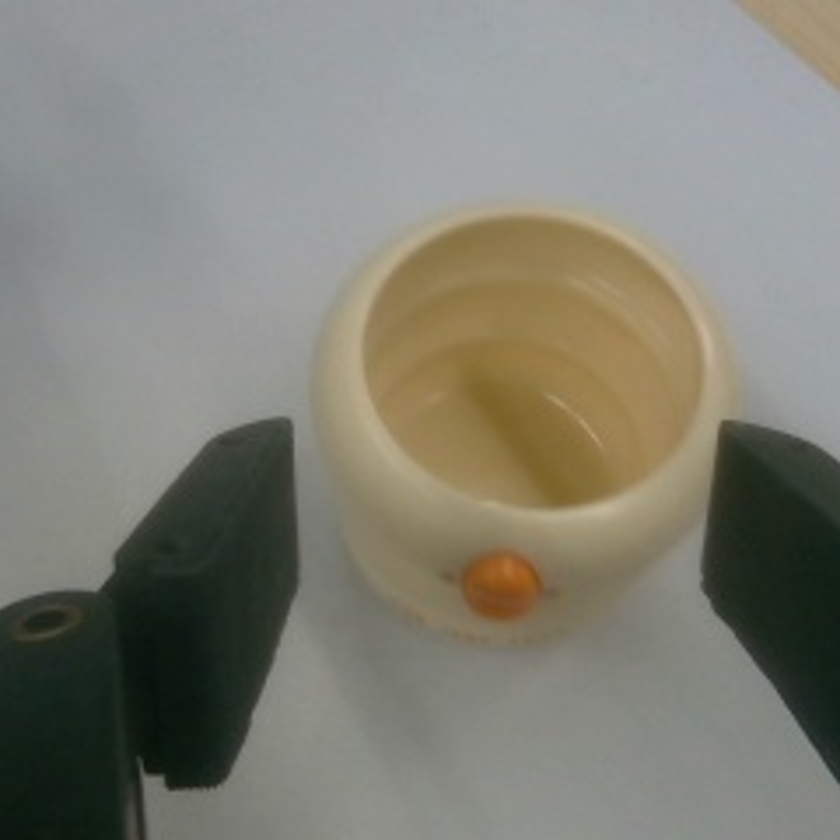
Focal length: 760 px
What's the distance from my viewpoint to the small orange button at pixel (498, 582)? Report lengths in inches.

6.3 in.

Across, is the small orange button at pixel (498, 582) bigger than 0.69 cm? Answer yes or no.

Yes.

